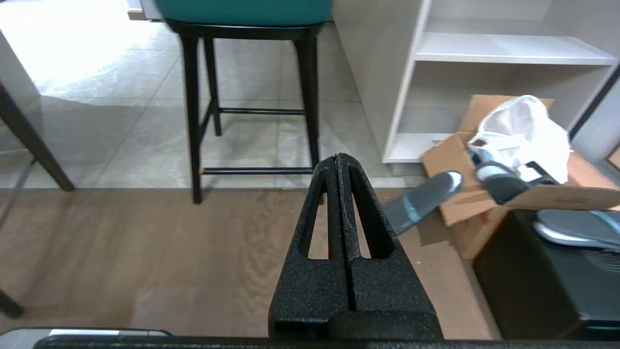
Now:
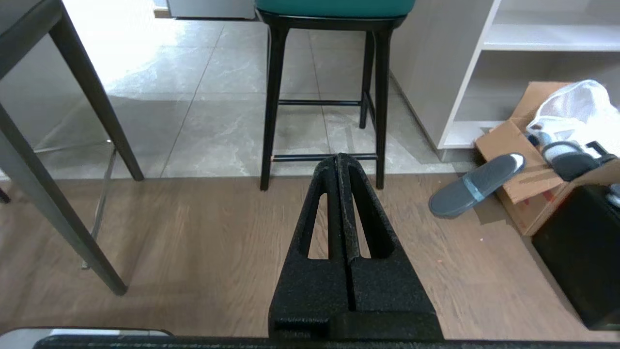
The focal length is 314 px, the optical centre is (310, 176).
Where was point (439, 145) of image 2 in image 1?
[384, 159]
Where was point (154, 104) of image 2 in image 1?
[105, 109]
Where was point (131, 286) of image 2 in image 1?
[29, 306]
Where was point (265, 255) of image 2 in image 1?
[182, 275]
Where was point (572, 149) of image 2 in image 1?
[502, 171]
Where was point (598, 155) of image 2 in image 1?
[539, 175]
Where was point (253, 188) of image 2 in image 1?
[186, 201]
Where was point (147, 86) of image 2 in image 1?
[103, 90]
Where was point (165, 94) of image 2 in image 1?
[120, 99]
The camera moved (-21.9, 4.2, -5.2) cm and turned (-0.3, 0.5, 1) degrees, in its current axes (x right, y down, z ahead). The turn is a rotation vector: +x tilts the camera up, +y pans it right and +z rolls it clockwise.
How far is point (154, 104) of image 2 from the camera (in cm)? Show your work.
In image 1: (105, 109)
Lens distortion: small
Without the rotation = (105, 109) rotated by (0.3, -0.5, -1) degrees = (100, 111)
Parallax in x = 100 - 154 = -54 px
Pixels from centre = 100 - 310 = -210 px
Depth = (focal length * move right - pixels from centre * move ahead) / parallax = (314 * (-21.9) - (-210) * (-5.2)) / (-54) = (-6876.6 - 1092) / (-54) = -7968.6 / (-54) = 147.6 cm
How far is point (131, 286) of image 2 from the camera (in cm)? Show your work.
In image 1: (29, 306)
Lens distortion: small
Without the rotation = (29, 306) rotated by (0.3, -0.5, -1) degrees = (27, 310)
Parallax in x = 27 - 131 = -104 px
Pixels from centre = 27 - 310 = -283 px
Depth = (focal length * move right - pixels from centre * move ahead) / parallax = (314 * (-21.9) - (-283) * (-5.2)) / (-104) = (-6876.6 - 1471.6) / (-104) = -8348.2 / (-104) = 80.3 cm
